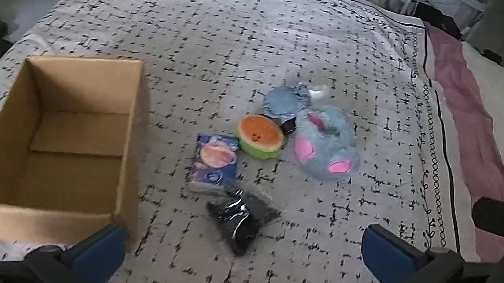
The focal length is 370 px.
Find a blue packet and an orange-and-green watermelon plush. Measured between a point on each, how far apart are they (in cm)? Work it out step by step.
Blue packet: at (214, 163), depth ≈ 40.9 cm
Orange-and-green watermelon plush: at (259, 135), depth ≈ 43.3 cm
Offset in the image plane ≈ 6.0 cm
Depth offset = 43.3 - 40.9 = 2.4 cm
Straight-line distance = sqrt(offset in the image plane^2 + depth offset^2) = sqrt(6.0^2 + 2.4^2) = 6.5 cm
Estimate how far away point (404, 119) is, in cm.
55.6
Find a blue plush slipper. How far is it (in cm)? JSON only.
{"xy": [324, 142], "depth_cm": 40.9}
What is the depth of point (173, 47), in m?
0.564
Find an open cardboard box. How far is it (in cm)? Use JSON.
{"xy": [58, 151], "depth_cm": 39.8}
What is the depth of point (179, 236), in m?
0.371
